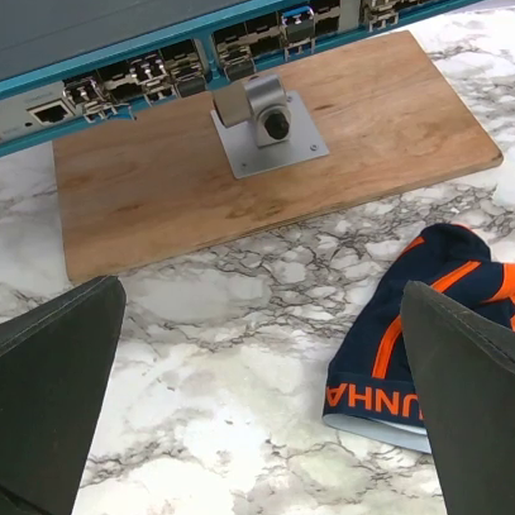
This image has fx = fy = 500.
Input: Along the gripper's forward direction, how far do the fingertips have left to the underwear @ x=365, y=335?
Output: about 4.0 inches
Input: Please say if the underwear @ x=365, y=335 is on the left or right of the tool.
Output: right
